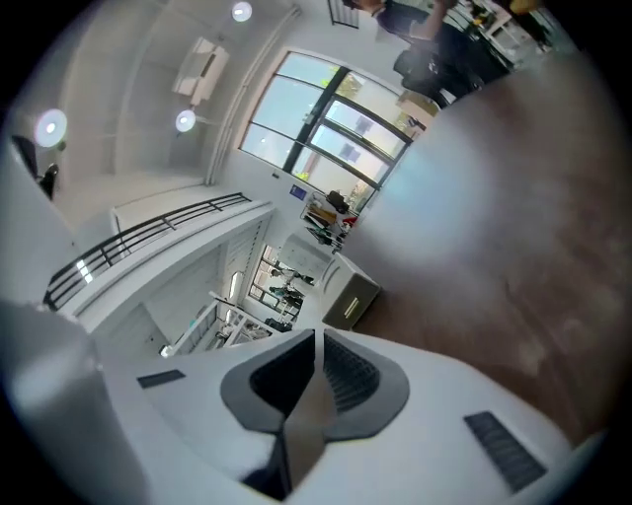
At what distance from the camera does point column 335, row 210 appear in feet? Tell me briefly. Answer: 13.1 feet from the camera.
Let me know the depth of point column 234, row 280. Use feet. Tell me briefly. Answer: Maybe 12.7 feet.
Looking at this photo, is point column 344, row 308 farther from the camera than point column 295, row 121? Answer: No.
